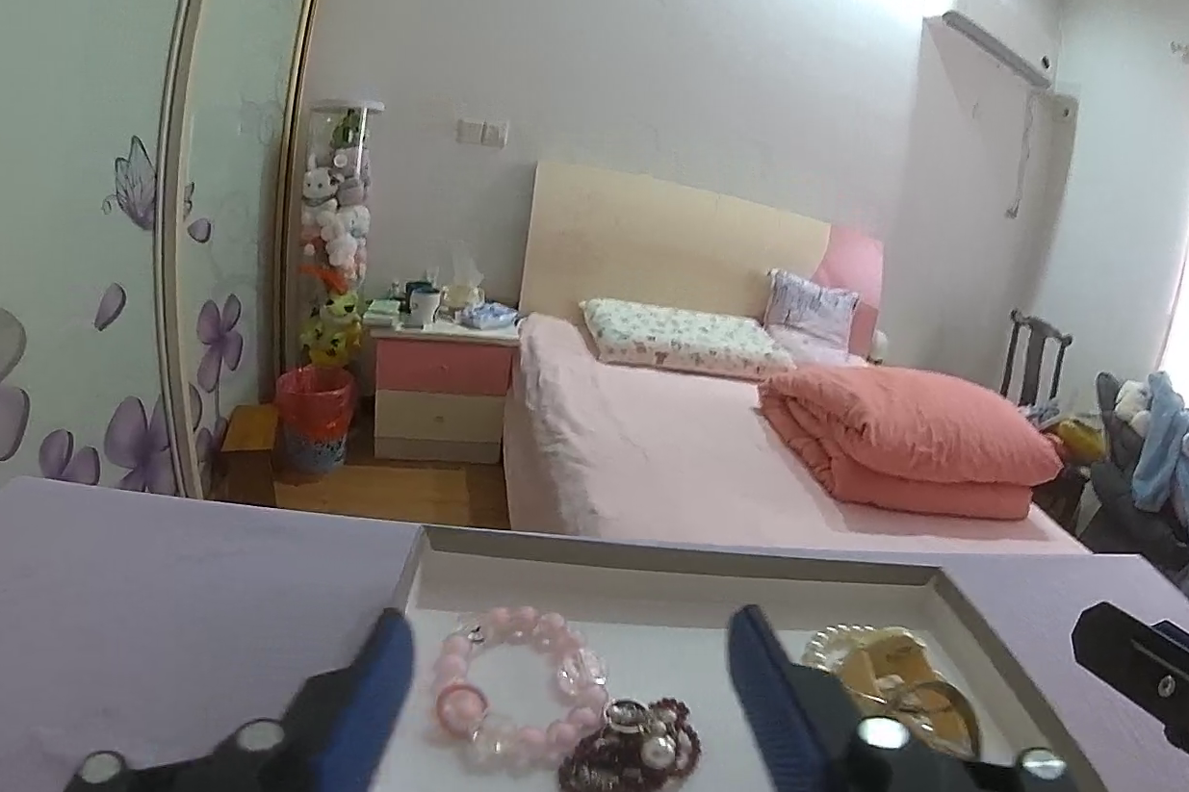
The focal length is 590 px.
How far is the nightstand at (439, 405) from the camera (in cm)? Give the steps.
Physical span ≈ 47.1 cm
Edges: (438, 460), (443, 321)
Span in pixels = √((443 − 438)² + (460 − 321)²) = 139 px
Distance = focal length × physical span ÷ span in pixels = 590 × 47.1 ÷ 139 = 199.9 cm
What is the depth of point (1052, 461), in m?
1.155
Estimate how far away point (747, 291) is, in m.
2.158
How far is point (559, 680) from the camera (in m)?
0.254
